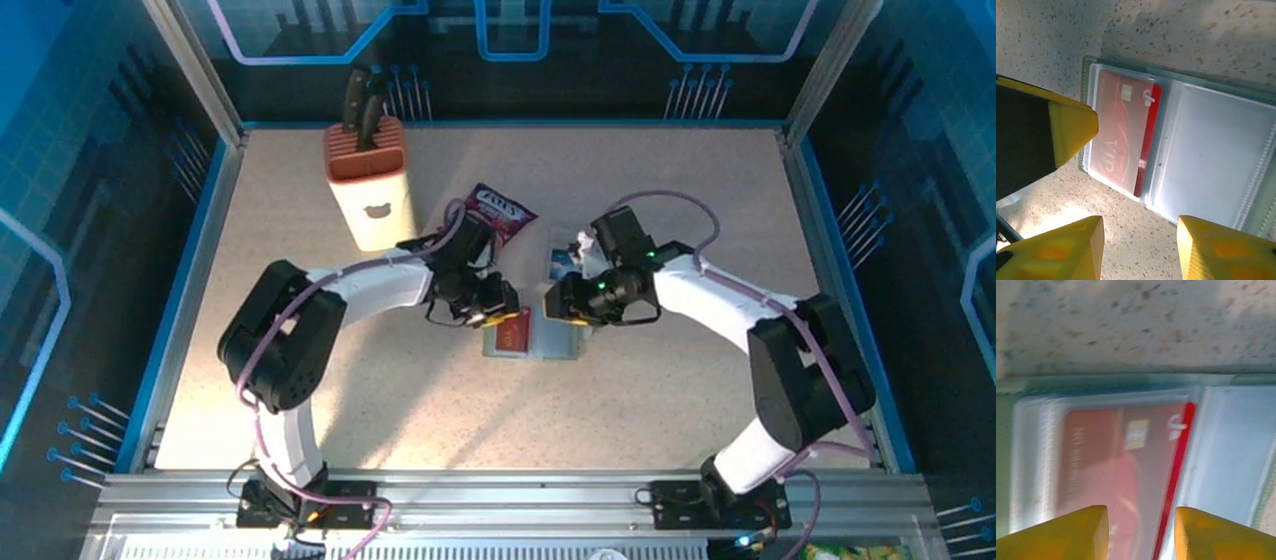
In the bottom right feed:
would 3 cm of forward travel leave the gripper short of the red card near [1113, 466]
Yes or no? no
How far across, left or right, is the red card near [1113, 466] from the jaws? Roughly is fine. 1 cm left
